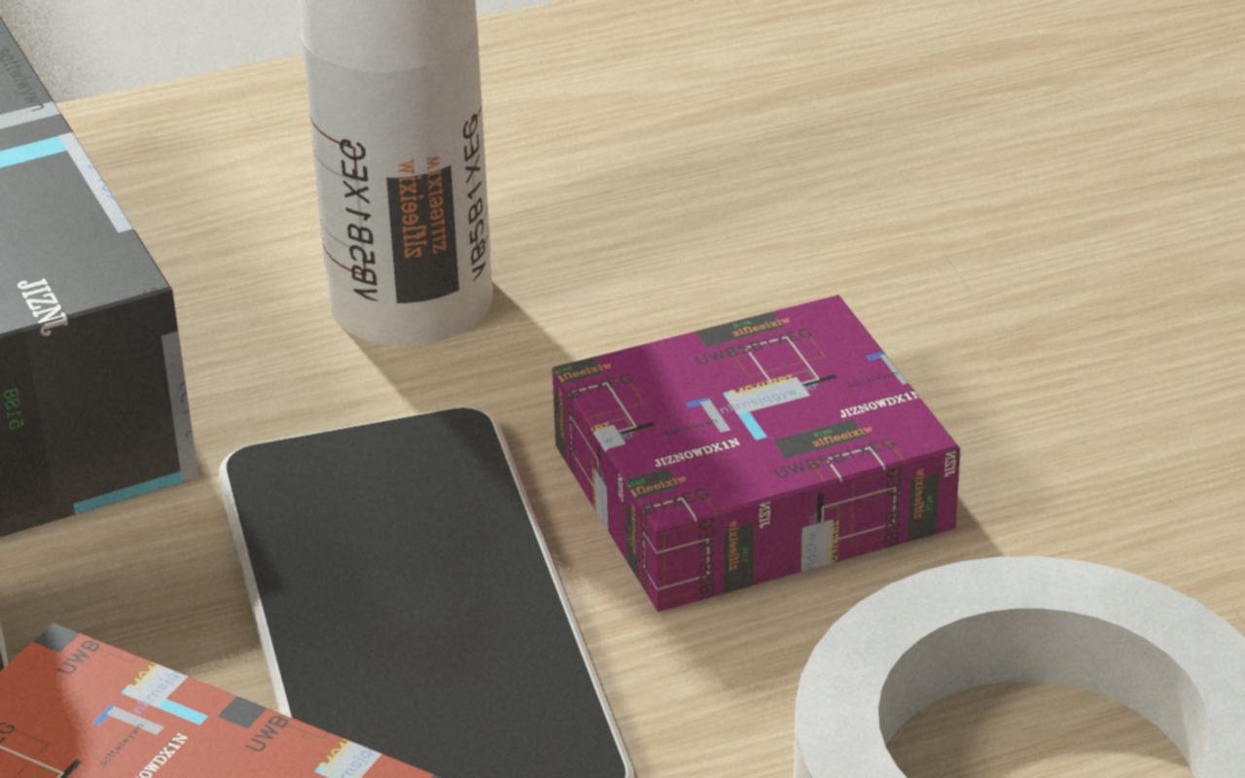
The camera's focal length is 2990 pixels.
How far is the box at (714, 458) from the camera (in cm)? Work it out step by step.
True size ≈ 9.1 cm
Opposite edges: (585, 495), (922, 400)
Size in the image = √((922 - 585)² + (495 - 400)²) = 350 px
Depth = focal length · true size / size in the image = 2990 · 9.1 / 350 = 77.7 cm
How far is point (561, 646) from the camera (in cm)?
73.6
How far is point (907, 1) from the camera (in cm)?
99.8
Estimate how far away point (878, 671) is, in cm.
70.4
